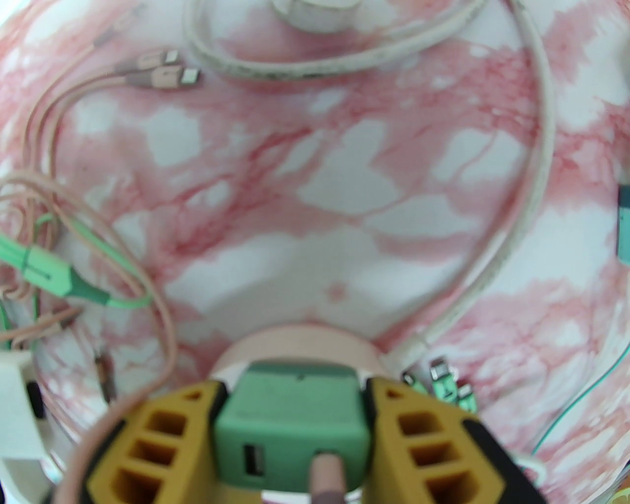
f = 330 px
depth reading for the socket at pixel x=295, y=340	4.9 in.
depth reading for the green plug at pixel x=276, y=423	2.7 in.
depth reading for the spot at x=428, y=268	5.2 in.
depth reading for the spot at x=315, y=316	5.5 in.
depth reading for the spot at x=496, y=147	4.7 in.
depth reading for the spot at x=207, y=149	5.3 in.
